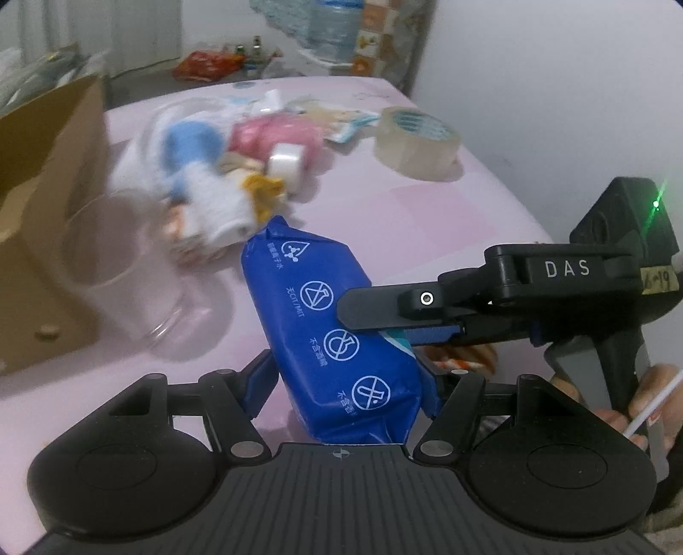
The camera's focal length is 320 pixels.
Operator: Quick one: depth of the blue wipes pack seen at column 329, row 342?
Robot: ~0.117 m
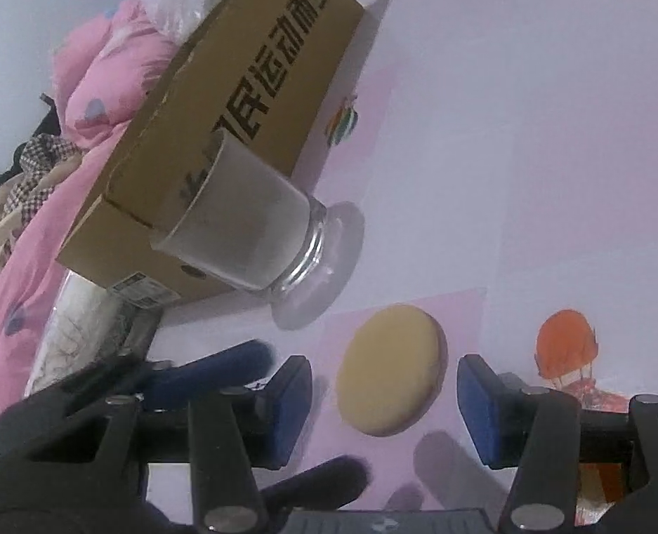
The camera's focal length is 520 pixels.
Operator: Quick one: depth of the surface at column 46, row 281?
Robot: ~0.607 m
